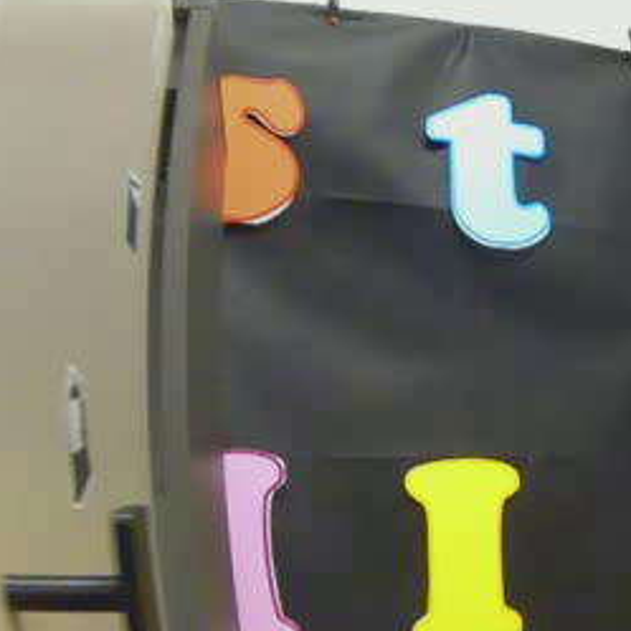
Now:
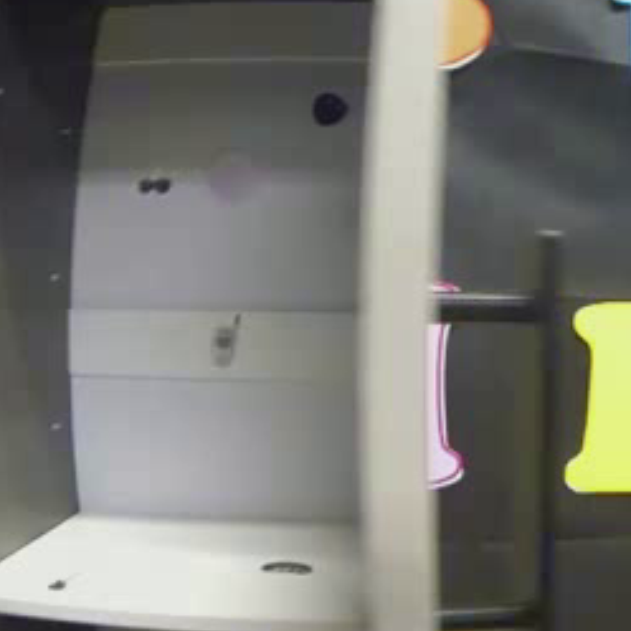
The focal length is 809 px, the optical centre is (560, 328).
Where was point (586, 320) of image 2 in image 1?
[419, 480]
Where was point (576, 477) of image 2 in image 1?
out of view
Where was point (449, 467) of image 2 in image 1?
out of view
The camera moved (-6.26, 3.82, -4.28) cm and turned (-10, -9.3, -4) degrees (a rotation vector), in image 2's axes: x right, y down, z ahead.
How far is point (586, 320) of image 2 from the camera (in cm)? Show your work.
Same point in image 1: (419, 480)
Lens distortion: too large to triangulate
Depth by eye: about 113.0 cm
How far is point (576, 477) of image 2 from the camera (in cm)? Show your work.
Same point in image 1: out of view, so can't triangulate
Depth by eye: about 113.3 cm
